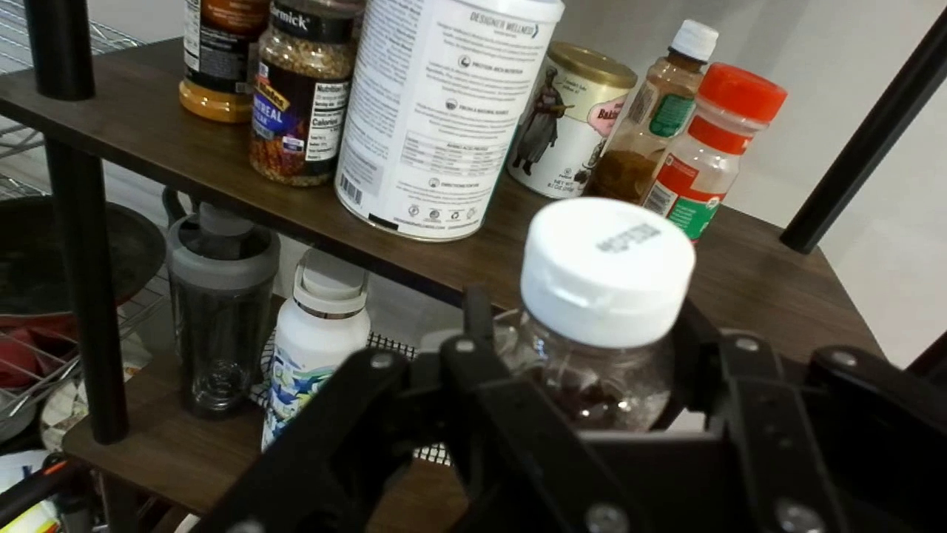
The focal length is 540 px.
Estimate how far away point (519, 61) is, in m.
0.274
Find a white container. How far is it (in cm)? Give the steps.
Location: (447, 111)
Endpoints: (351, 90), (517, 126)
Apparent size = sqrt((517 - 351)**2 + (126 - 90)**2) = 170 px
Physical size ~ 9.3 cm
Depth = focal length * physical size / apparent size = 540 * 9.3 / 170 = 29.5 cm
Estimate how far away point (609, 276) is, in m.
0.126
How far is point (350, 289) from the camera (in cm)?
42.0
